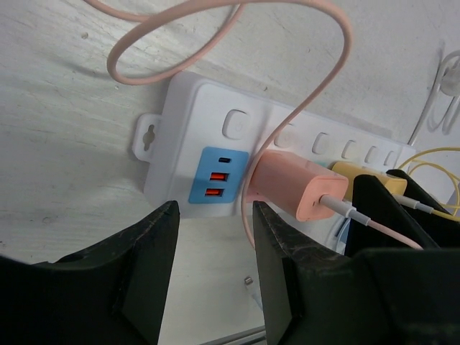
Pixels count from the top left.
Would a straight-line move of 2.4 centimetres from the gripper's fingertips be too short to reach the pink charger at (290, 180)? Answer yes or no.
yes
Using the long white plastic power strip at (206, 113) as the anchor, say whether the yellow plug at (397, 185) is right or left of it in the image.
right
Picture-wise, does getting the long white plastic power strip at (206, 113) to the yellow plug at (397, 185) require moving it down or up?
down
